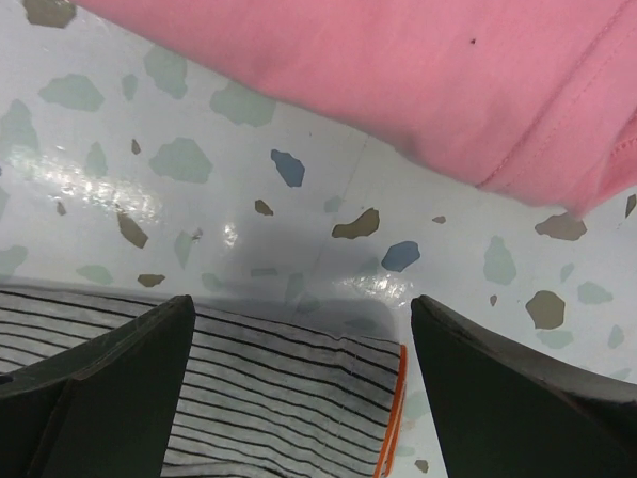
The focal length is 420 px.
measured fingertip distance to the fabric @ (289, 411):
0.058 m
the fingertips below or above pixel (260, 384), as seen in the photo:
above
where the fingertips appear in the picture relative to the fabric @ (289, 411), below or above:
above
